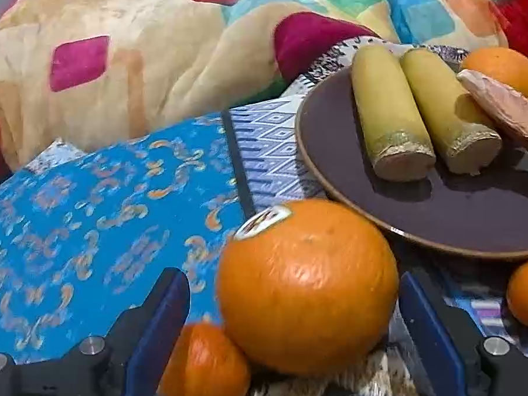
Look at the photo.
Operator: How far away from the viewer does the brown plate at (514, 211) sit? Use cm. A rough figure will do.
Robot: Approximately 17 centimetres.
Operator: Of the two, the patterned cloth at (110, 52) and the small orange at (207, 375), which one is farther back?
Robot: The more distant is the patterned cloth.
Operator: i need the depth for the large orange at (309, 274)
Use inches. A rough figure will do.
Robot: Close to 4 inches.
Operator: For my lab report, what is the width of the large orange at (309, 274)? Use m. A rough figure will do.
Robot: Maybe 0.06 metres.
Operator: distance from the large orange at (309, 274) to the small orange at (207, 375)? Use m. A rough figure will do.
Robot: The distance is about 0.05 metres.
